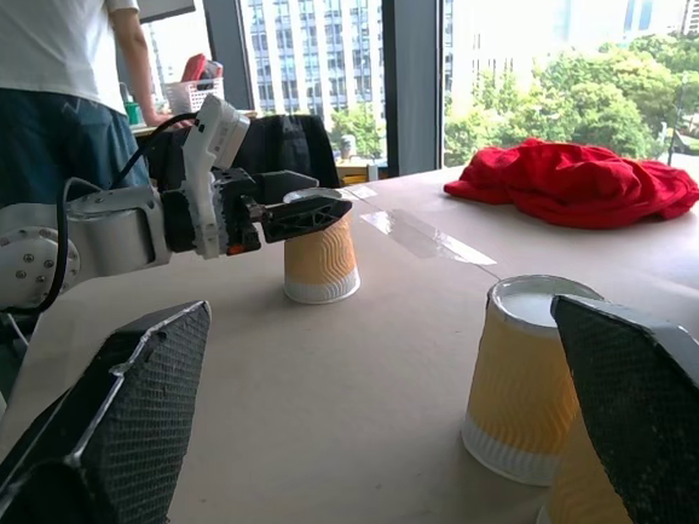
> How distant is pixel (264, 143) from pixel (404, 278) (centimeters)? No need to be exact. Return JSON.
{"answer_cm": 68}
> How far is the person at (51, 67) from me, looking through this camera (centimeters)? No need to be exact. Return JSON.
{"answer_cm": 100}
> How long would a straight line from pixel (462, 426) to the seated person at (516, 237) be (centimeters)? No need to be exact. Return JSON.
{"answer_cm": null}
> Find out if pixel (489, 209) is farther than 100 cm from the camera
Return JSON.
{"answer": false}
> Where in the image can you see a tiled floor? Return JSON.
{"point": null}
